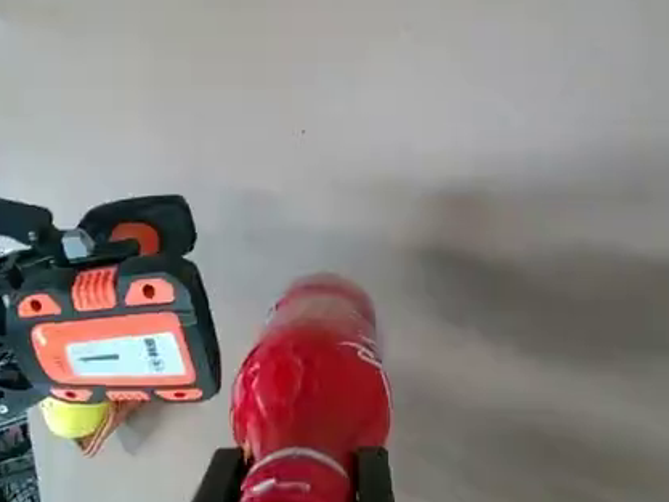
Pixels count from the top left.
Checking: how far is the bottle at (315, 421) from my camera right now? 161 mm
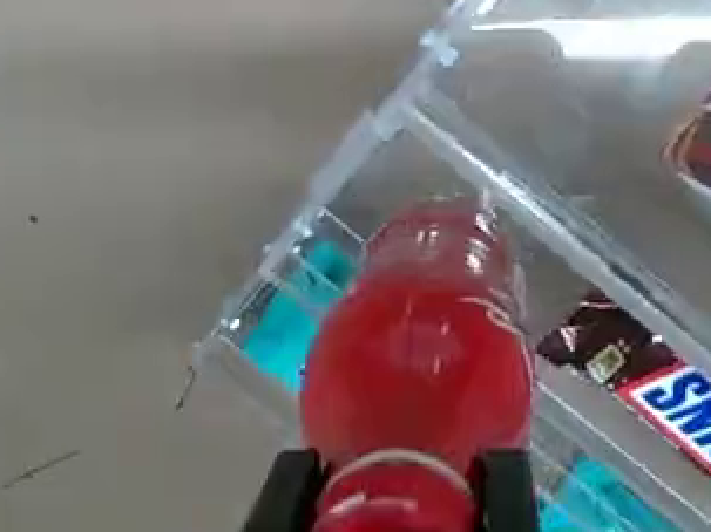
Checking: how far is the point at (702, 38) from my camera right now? 203 mm
